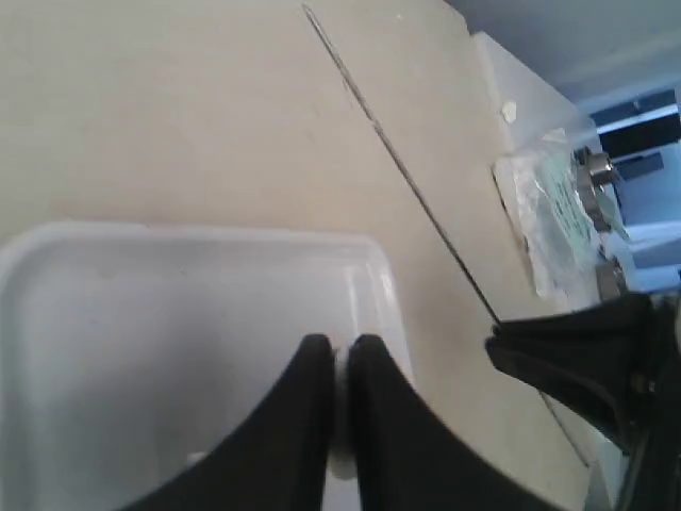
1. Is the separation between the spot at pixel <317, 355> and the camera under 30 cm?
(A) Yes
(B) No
(A)
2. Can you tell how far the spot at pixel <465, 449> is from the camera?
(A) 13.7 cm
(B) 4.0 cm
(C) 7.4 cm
(C)
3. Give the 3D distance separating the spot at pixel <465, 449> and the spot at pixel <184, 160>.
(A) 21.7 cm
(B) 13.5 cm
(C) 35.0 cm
(A)
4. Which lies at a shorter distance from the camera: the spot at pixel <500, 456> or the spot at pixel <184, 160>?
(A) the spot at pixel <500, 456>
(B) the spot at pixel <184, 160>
(B)
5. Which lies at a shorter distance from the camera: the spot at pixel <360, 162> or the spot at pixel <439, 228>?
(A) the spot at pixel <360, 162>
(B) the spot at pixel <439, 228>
(A)
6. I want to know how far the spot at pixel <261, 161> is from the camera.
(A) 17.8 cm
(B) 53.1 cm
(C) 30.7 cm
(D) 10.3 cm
(C)
